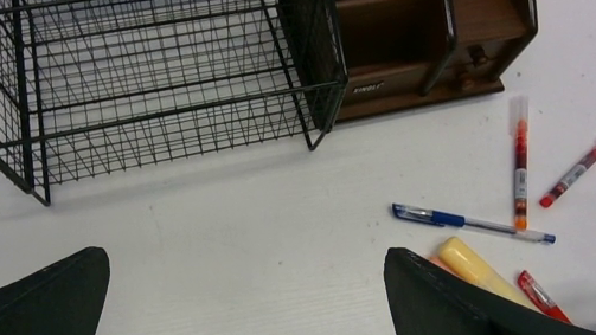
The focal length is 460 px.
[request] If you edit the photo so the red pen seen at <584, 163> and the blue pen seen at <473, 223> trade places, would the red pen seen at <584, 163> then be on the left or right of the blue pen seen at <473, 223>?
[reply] left
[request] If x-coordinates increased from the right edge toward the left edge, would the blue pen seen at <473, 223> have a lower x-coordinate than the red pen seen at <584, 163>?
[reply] no
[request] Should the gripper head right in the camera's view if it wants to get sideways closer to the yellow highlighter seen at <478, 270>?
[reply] yes
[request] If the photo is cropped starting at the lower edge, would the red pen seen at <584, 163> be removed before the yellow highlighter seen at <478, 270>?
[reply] no
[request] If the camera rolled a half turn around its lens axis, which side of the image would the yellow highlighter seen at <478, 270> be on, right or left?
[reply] left
